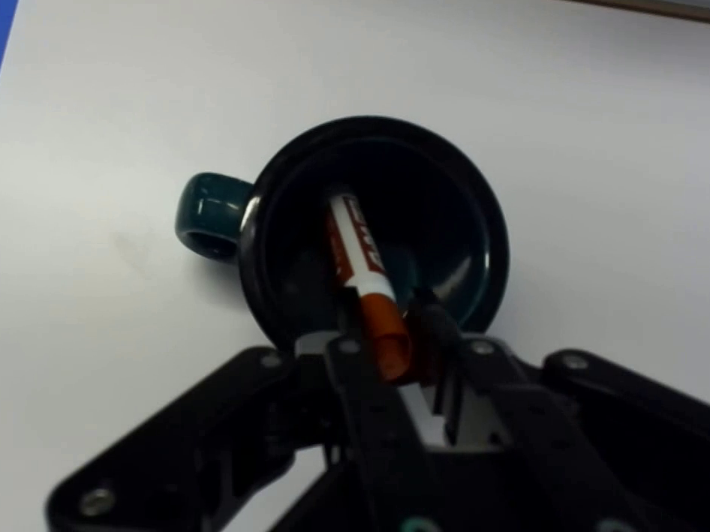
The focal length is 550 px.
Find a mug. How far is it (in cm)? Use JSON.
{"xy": [248, 223], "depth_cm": 20.6}
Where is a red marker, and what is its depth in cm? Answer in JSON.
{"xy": [362, 274], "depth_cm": 19.3}
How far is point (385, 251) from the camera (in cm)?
28.4
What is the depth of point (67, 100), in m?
0.305
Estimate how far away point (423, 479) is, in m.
0.078
